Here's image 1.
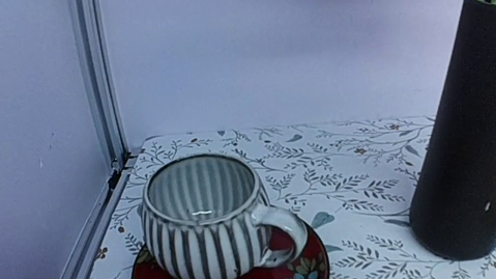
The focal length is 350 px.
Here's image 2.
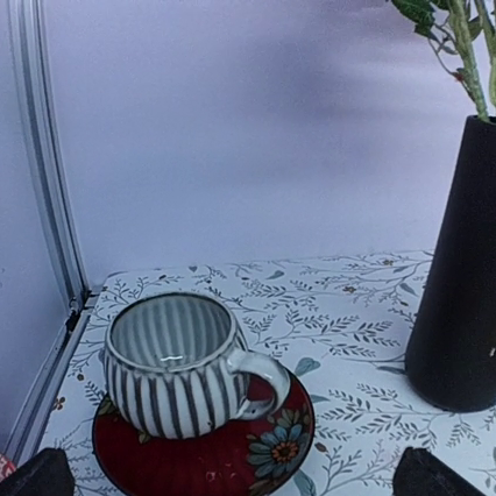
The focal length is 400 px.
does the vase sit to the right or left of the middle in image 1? right
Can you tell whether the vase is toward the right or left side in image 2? right
